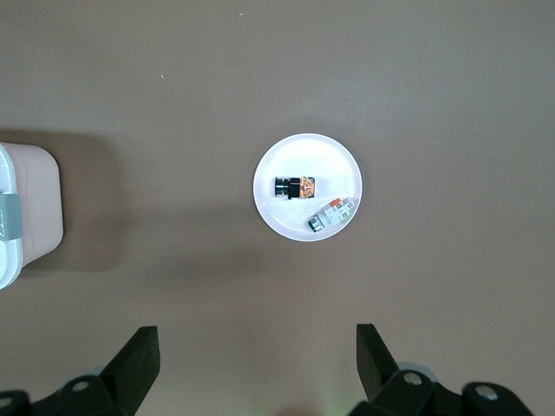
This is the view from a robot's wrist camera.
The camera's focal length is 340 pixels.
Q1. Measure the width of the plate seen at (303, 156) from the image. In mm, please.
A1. roughly 186 millimeters

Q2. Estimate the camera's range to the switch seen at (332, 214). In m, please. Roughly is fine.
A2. roughly 0.56 meters

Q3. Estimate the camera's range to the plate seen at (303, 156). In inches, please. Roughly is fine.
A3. roughly 23 inches

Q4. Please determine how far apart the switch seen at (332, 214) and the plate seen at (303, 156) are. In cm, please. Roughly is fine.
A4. roughly 11 centimeters

